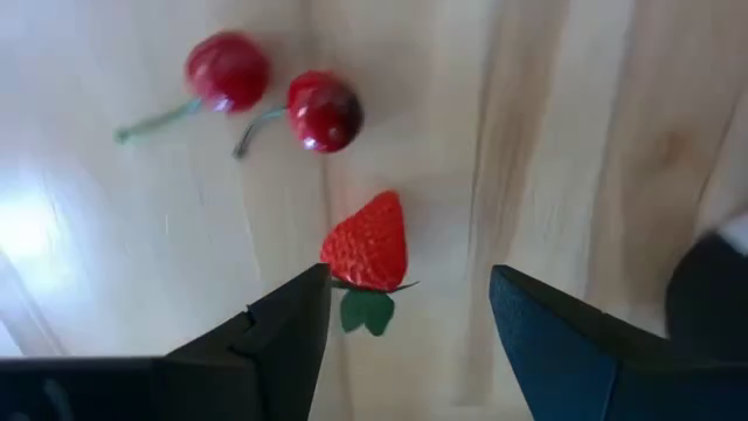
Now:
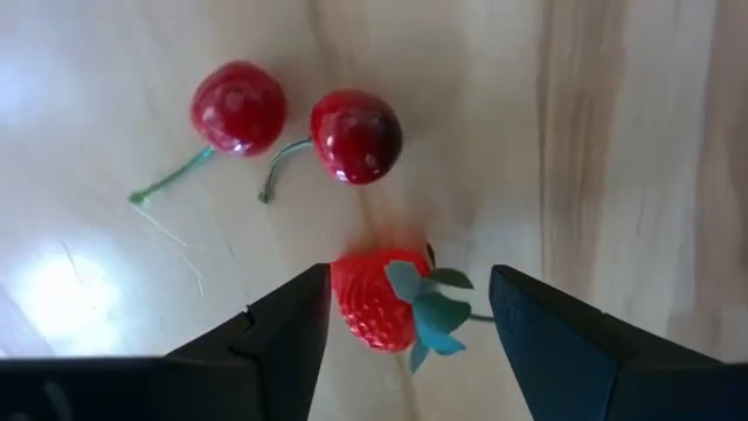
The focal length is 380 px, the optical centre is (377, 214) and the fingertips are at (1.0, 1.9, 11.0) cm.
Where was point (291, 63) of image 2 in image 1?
[279, 40]
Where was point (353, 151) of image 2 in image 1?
[320, 125]
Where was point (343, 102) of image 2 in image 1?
[316, 82]
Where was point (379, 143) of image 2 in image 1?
[343, 121]
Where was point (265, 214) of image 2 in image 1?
[238, 168]
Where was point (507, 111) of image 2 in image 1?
[455, 109]
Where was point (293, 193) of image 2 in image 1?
[265, 152]
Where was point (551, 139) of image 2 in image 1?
[486, 141]
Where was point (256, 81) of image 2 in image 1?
[246, 51]
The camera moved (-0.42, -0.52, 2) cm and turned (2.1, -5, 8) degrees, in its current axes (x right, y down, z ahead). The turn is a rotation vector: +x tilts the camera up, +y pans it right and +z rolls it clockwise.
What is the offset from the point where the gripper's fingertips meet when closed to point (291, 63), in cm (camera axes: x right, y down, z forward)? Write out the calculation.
In image 1: (279, 40)
Lens distortion: small, but there's too little parallax to triangulate reliably
Depth by eye ~ 10.2 cm
Right of the camera = (x - centre x) * depth / focal length = (291 - 377) * 10.2 / 380 = -2.3 cm
Down from the camera = (y - centre y) * depth / focal length = (63 - 214) * 10.2 / 380 = -4.1 cm
Offset = (right, down, depth) - fingertips = (-2.3, -4.1, 10.2) - (1.0, 1.9, 11.0) = (-3.3, -6.0, -0.8) cm
Between the fingers? no
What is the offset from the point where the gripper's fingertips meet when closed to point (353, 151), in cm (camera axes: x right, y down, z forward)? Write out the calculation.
In image 1: (320, 125)
Lens distortion: small
Corrected for the turn = (320, 125) rotated by (-2.1, 5, -8) degrees = (343, 147)
Parallax in x = 343 - 353 = -10 px
Pixels from centre = 343 - 377 = -34 px
Depth = (focal length * move right - pixels from centre * move ahead) / parallax = (380 * (-0.42) - (-34) * 2) / (-10) = (-159.6 - (-68)) / (-10) = -91.6 / (-10) = 9.2 cm
Right of the camera = (x - centre x) * depth / focal length = (353 - 377) * 9.2 / 380 = -0.6 cm
Down from the camera = (y - centre y) * depth / focal length = (151 - 214) * 9.2 / 380 = -1.5 cm
Offset = (right, down, depth) - fingertips = (-0.6, -1.5, 9.2) - (1.0, 1.9, 11.0) = (-1.6, -3.4, -1.8) cm
Between the fingers? no
